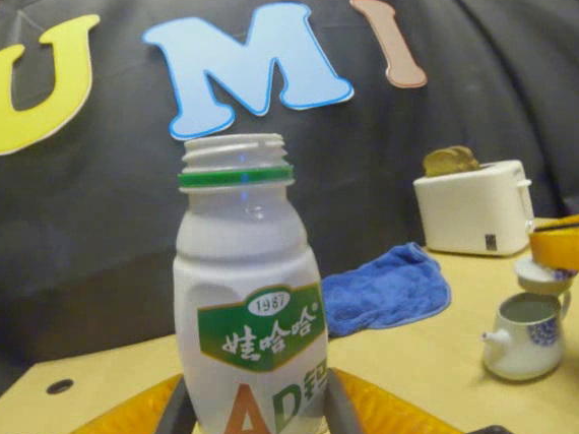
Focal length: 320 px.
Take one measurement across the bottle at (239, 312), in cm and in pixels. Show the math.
True span: about 4.8 cm
Endpoints: (176, 321), (321, 302)
Span in pixels = sqrt((321 - 176)^2 + (321 - 302)^2) = 146 px
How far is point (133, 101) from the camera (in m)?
0.491
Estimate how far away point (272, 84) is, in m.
0.521
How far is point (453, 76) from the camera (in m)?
0.595
